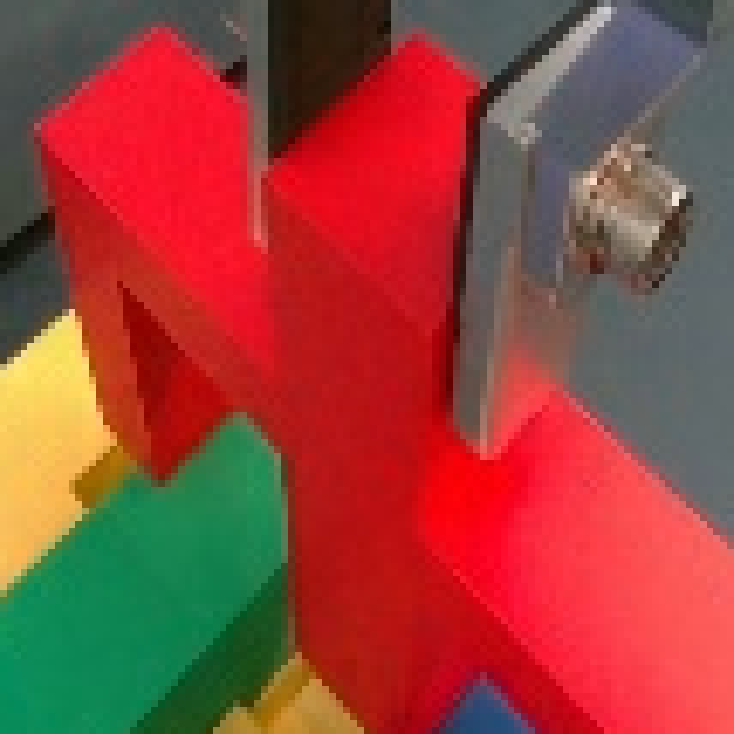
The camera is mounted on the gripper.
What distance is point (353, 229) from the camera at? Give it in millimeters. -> 138mm.
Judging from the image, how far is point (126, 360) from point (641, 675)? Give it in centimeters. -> 11.7cm.
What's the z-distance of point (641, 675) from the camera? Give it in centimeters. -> 14.4cm.
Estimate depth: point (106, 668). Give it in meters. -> 0.216m.
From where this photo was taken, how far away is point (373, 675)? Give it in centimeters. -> 19.3cm.
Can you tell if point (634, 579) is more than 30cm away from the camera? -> No.
